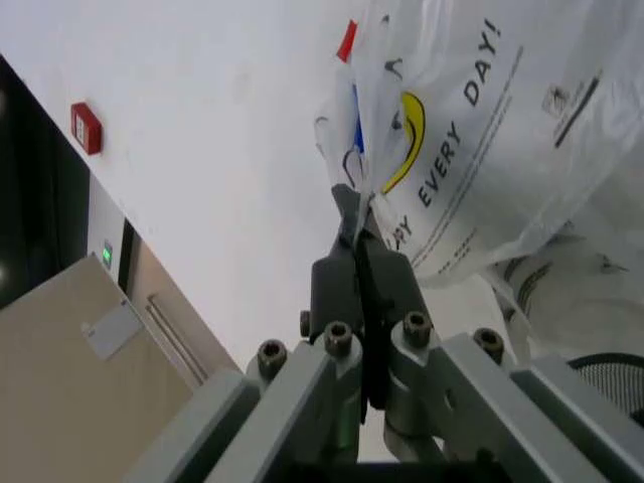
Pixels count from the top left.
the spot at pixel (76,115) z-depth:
98 cm.
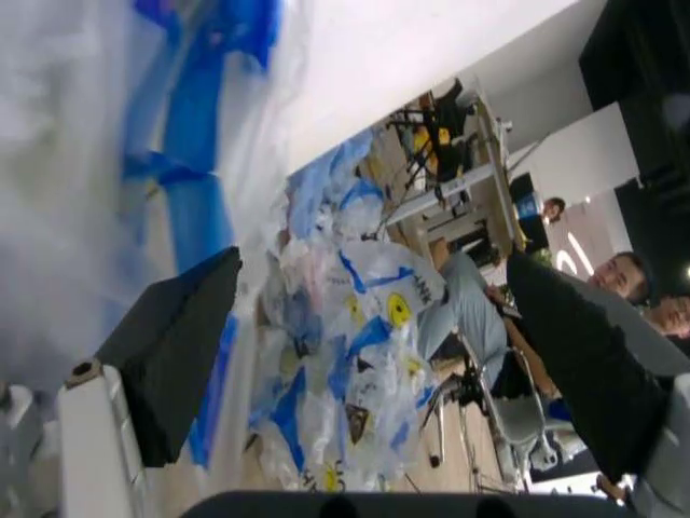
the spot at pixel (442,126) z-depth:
312 cm.
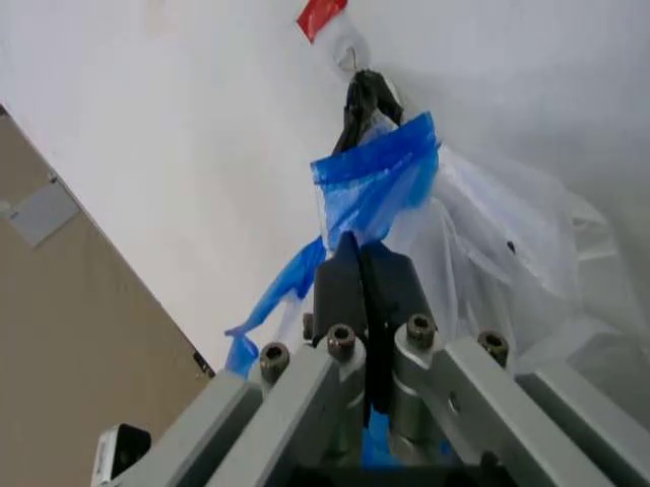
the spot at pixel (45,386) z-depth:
174 cm.
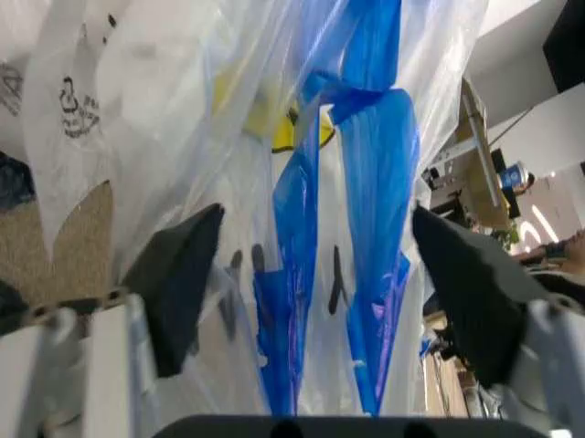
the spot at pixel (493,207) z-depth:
156 cm.
